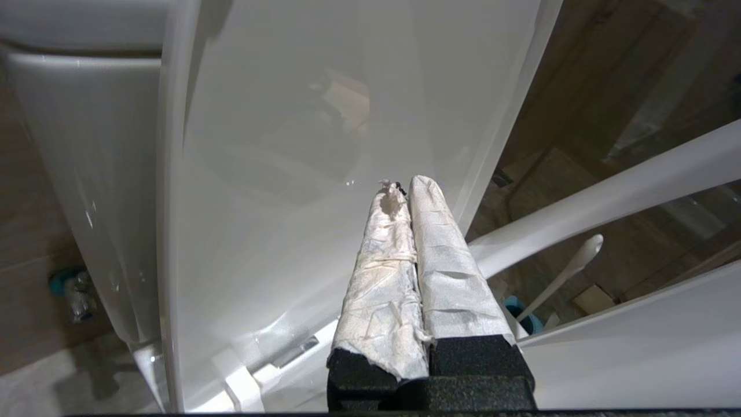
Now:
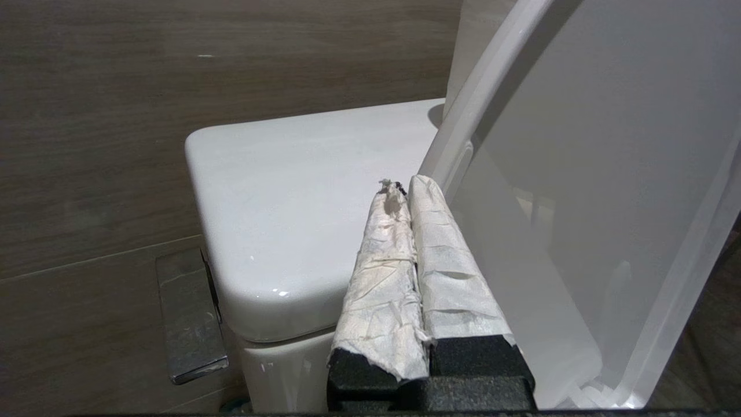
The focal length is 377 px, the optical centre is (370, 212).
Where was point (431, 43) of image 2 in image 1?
out of view
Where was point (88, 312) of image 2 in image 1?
out of view
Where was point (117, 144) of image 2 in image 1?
out of view
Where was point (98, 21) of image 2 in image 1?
out of view
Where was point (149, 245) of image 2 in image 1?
out of view
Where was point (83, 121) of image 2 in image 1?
out of view
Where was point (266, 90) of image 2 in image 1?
out of view
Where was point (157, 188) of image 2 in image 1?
out of view
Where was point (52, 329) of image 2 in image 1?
out of view
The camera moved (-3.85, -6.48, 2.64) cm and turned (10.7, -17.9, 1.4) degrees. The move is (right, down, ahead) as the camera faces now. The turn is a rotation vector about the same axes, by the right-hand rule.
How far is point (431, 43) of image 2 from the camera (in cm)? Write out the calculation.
Match in image 1: out of view, so can't triangulate
Depth ≈ 42.3 cm
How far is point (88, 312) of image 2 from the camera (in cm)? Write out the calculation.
Match in image 1: out of view, so can't triangulate
Depth ≈ 41.7 cm
